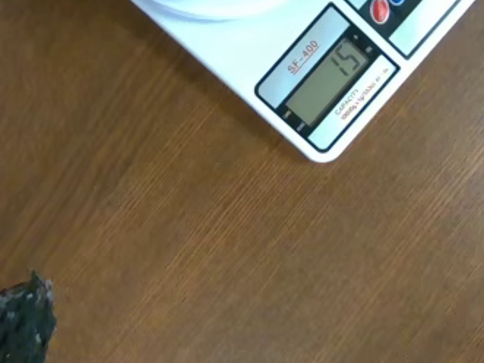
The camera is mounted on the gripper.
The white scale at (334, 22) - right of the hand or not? Yep.
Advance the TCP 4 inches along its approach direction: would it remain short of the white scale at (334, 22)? Yep.
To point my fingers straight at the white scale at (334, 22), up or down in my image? Up.
